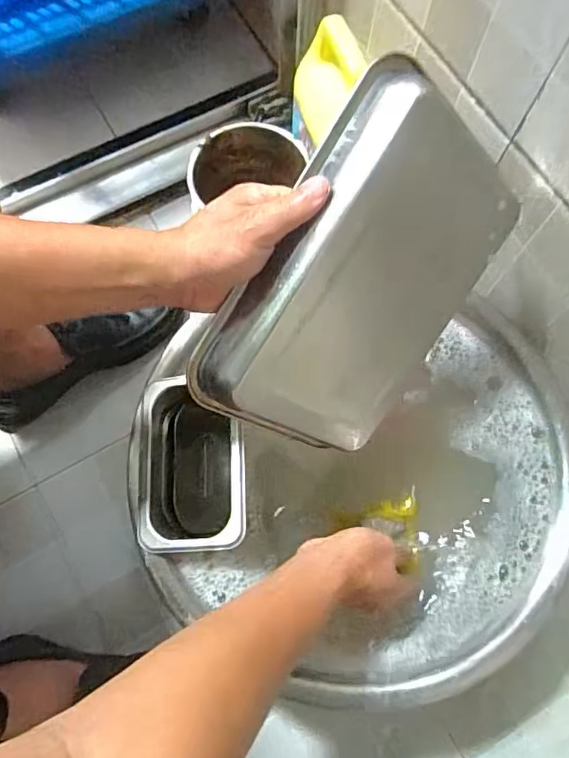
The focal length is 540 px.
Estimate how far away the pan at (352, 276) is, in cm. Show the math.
Edge pixels: (423, 69), (206, 408)
Real size ≈ 33.0 cm
Size in the image = sqrt((423 - 206)^2 + (408 - 69)^2) = 403 px
Distance from the camera = focal length * real size / size in the image = 540 * 33.0 / 403 = 44.2 cm
